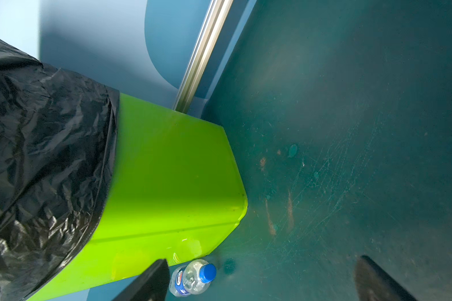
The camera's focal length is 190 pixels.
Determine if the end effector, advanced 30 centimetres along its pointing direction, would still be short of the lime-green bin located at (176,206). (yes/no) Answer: no
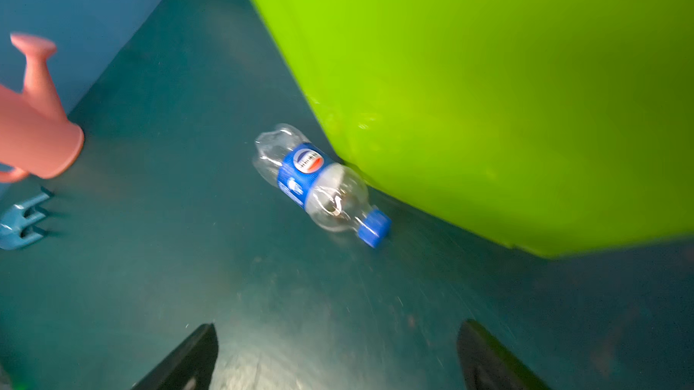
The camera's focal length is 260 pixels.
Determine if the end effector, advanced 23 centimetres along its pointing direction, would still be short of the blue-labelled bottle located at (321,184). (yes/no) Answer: no
